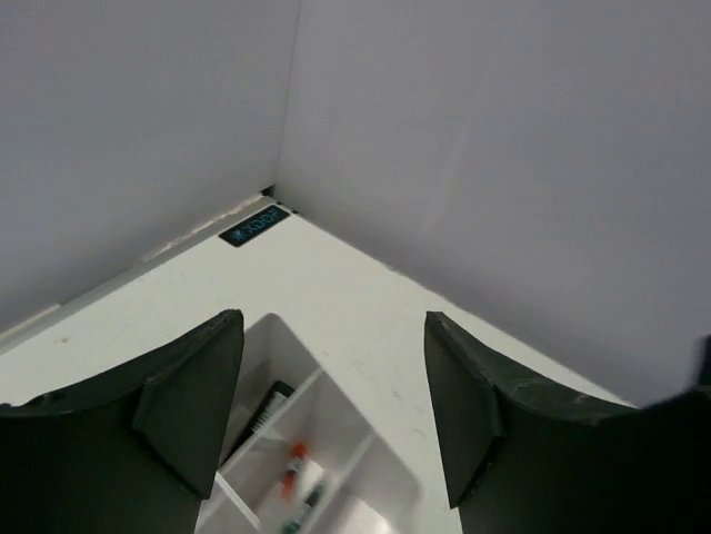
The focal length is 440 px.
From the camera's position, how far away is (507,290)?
0.546m

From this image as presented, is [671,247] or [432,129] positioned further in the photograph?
[432,129]

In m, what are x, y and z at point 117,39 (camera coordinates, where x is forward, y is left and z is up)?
(0.348, 0.186, 0.187)

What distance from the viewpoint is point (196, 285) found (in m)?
0.474

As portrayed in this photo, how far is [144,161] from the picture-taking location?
442 mm

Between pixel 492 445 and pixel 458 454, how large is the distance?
0.026m

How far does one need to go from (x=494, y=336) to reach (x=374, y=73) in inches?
13.34

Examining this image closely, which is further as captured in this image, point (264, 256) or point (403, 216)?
point (403, 216)

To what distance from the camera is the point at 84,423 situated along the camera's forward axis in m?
0.062

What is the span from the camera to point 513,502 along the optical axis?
68mm

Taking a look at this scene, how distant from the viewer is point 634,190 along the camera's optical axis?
423 mm

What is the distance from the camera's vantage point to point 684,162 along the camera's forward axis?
39.2cm

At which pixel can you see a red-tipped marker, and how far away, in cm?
(291, 468), 34.6 cm

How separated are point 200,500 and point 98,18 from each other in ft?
1.198

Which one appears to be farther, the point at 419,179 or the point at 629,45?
the point at 419,179

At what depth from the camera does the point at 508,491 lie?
69 mm

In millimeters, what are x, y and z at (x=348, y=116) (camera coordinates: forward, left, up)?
(553, -1, 197)

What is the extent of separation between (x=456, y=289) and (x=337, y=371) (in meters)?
0.233
